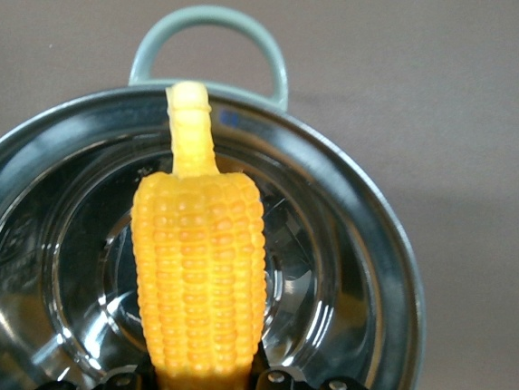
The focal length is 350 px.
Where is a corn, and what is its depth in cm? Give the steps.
Pixel: (197, 215)
Edges: (136, 262), (263, 255)
Apparent size = √((263 - 136)² + (262 - 255)²) = 127 px
Actual size ≈ 4.3 cm
Depth = focal length · actual size / apparent size = 350 · 4.3 / 127 = 11.9 cm
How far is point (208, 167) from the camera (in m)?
0.12
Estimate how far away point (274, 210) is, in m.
0.23
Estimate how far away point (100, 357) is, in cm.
25.2
